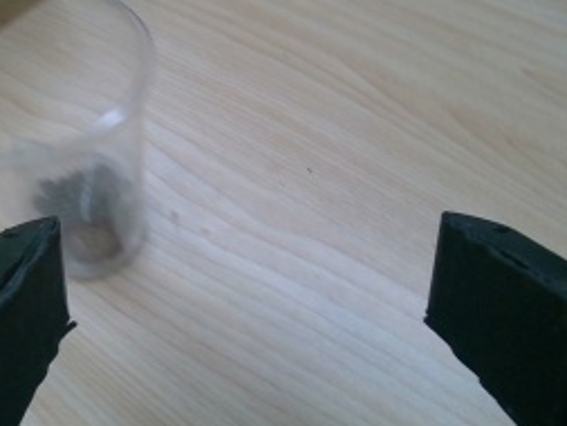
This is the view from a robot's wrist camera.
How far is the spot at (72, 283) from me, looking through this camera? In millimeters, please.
189
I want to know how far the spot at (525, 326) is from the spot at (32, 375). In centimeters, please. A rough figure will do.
8
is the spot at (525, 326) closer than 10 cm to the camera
yes
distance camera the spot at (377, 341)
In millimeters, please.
198
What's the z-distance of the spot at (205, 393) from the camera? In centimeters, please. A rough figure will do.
18
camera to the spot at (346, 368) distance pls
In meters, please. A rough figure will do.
0.19
